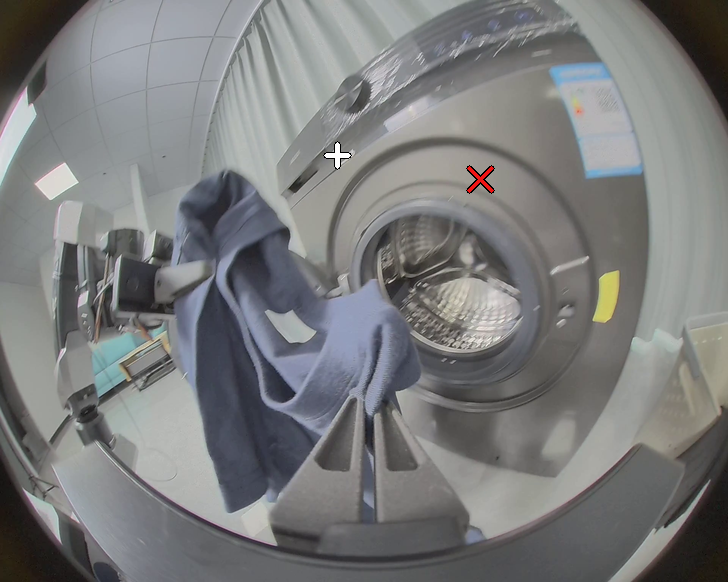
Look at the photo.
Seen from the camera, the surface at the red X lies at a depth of 18.1 centimeters.
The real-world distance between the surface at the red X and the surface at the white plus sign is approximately 22.0 centimeters.
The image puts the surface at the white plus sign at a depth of 28.0 centimeters.
